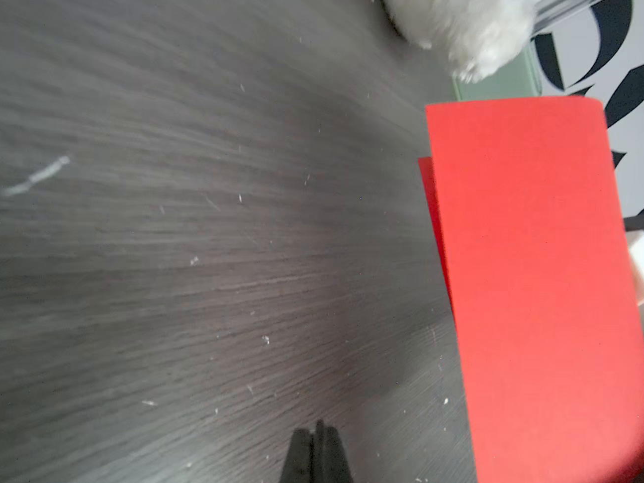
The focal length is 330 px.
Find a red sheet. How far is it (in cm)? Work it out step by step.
Pixel: (524, 203)
Edge pixels: (459, 348), (638, 318)
Size in the image = sqrt((638 - 459)^2 + (348 - 318)^2) = 181 px
Physical size ≈ 6.8 cm
Depth = focal length * physical size / size in the image = 330 * 6.8 / 181 = 12.4 cm
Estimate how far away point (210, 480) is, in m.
0.140
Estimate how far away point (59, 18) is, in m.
0.126
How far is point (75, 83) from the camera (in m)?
0.126
